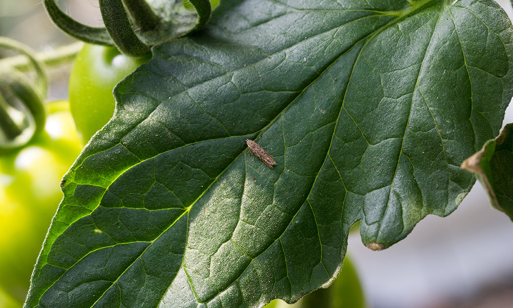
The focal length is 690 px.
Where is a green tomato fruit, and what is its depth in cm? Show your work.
Location: (97, 85)
Endpoints: (79, 137), (111, 46)
Apparent span = sqrt((111 - 79)**2 + (137 - 46)**2) = 96 px
Physical span ~ 2.2 cm
Distance from the camera = focal length * physical span / apparent span = 690 * 2.2 / 96 = 15.8 cm
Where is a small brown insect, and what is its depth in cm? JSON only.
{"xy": [260, 153], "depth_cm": 13.9}
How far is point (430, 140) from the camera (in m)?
0.139
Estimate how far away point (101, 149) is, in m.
0.137
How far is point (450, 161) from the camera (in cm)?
13.8
